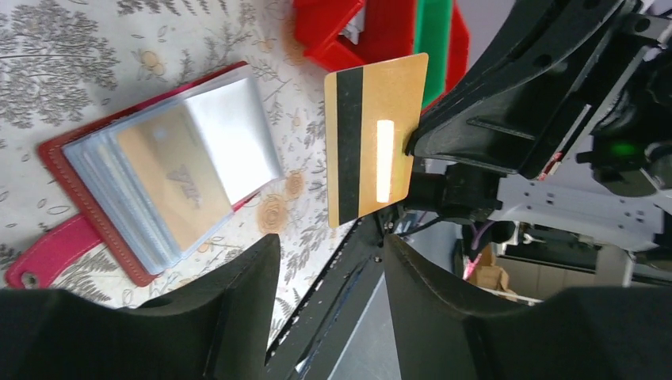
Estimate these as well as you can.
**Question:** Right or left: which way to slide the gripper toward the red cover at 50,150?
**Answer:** Left.

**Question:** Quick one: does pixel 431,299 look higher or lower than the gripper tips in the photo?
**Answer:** Lower.

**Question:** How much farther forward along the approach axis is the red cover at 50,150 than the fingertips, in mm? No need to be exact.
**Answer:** 49 millimetres.

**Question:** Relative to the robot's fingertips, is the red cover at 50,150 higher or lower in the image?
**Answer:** Higher.

